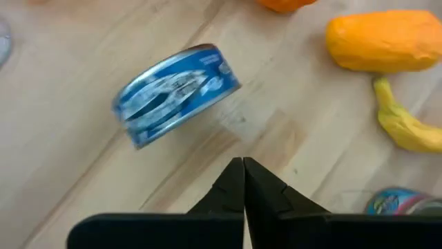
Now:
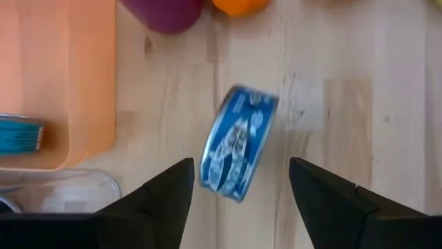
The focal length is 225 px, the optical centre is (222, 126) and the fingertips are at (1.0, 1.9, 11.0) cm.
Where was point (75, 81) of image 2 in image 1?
out of view
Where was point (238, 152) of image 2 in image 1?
[177, 97]
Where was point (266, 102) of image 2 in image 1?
[230, 78]
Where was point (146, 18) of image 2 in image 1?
out of view
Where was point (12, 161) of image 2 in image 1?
out of view
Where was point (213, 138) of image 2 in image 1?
[163, 68]
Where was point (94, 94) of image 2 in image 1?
out of view
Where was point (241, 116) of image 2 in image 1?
[203, 70]
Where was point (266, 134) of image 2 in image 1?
[212, 102]
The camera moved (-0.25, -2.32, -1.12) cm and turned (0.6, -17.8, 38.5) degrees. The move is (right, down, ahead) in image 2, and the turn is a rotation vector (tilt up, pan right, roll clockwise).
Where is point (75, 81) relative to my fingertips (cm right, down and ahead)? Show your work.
In image 1: out of view, so can't triangulate
Depth by eye ≈ 17.1 cm
Right of the camera ≈ -11.4 cm
Down from the camera ≈ -3.5 cm
Offset = (right, down, depth) − fingertips = (-11.4, -3.5, 17.1) − (1.0, 1.9, 11.0) = (-12.4, -5.4, 6.1) cm
Between the fingers? no
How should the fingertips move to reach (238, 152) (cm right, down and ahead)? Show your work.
In image 1: (177, 97)
Lens distortion: small
Corrected for the turn = (177, 97) rotated by (-0.6, 17.8, -38.5) degrees = (235, 111)
Shift in y = 111 − 152 = -41 px
Pixels from centre = 111 − 126 = -15 px
Depth = (focal length × move down − pixels from centre × move ahead) / shift = (225 × (-2.32) − (-15) × (-1.12)) / (-41) = (-522 − 16.8) / (-41) = -538.8 / (-41) = 13.1 cm
Right of the camera = (x − centre x) × depth / focal length = (238 − 222) × 13.1 / 225 = 0.9 cm
Down from the camera = (y − centre y) × depth / focal length = (152 − 126) × 13.1 / 225 = 1.5 cm
Offset = (right, down, depth) − fingertips = (0.9, 1.5, 13.1) − (1.0, 1.9, 11.0) = (-0.1, -0.4, 2.1) cm
Between the fingers? no
